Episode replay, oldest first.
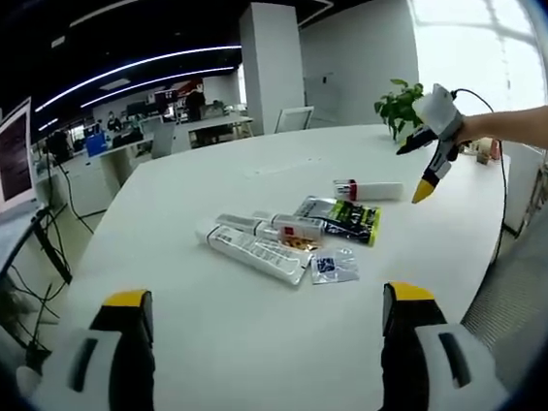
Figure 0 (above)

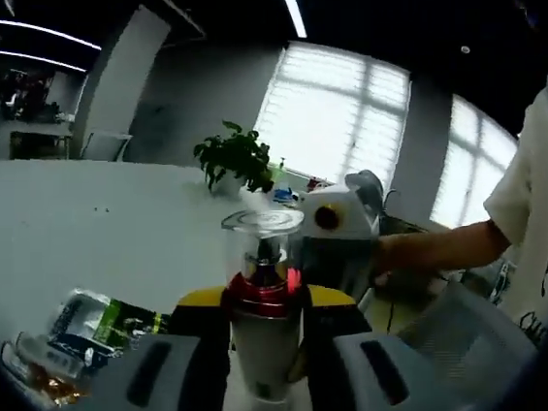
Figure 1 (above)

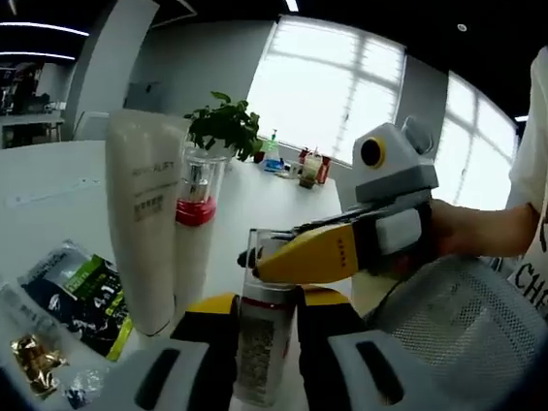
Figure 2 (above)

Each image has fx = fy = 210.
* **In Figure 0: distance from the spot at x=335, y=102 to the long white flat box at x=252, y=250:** 3.42 m.
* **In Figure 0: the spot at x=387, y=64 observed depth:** 1.91 m.
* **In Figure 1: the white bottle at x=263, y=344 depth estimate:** 0.10 m.
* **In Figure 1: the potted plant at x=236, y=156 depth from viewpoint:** 0.85 m.
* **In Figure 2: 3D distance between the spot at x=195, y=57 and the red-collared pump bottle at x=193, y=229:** 3.11 m.
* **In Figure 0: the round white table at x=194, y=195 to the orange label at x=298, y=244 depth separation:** 0.19 m.
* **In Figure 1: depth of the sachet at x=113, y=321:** 0.15 m.
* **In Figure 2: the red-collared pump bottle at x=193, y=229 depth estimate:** 0.13 m.
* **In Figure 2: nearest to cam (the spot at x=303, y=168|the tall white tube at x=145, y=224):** The tall white tube at x=145, y=224.
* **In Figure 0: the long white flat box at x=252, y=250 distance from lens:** 0.28 m.
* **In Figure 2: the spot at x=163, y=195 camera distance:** 0.10 m.
